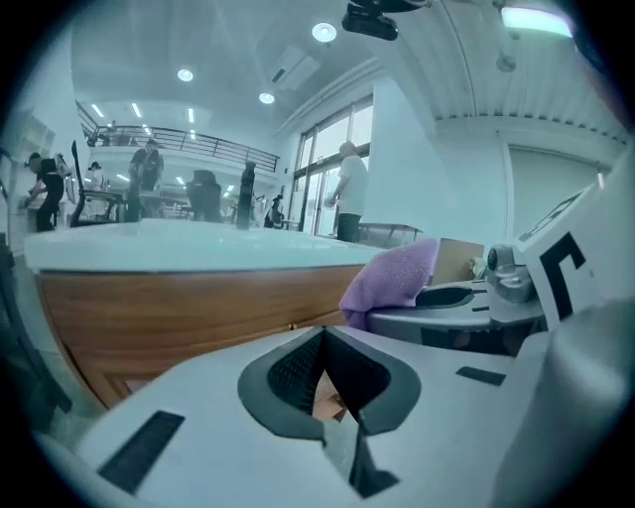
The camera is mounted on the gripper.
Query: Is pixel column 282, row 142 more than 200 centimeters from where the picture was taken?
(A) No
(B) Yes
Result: B
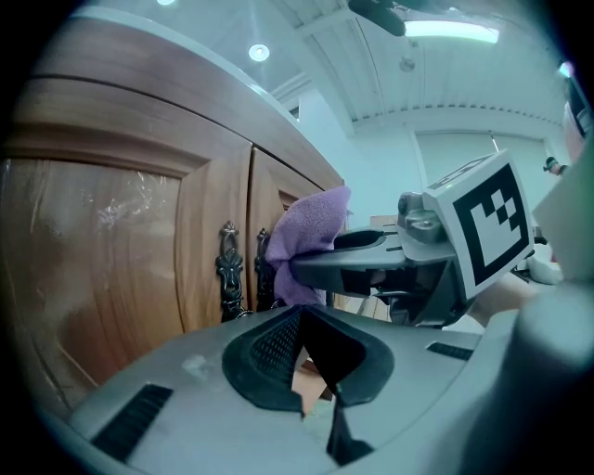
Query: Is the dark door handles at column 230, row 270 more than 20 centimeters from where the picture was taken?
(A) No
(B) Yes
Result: A
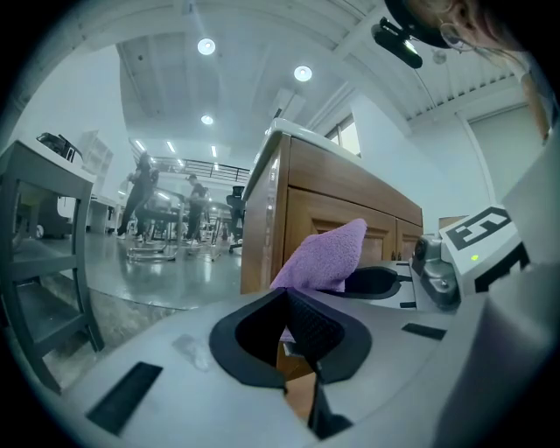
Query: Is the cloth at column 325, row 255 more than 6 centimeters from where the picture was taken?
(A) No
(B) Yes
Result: B
